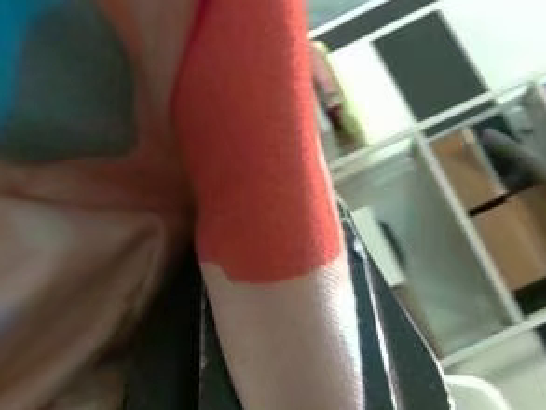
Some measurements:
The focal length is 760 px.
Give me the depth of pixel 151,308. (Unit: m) 0.084 m.
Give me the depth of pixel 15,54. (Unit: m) 0.071 m.
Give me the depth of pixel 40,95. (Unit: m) 0.074 m.
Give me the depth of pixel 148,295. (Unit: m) 0.085 m.
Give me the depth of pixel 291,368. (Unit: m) 0.067 m.
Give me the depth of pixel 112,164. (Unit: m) 0.082 m.
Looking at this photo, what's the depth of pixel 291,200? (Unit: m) 0.067 m.
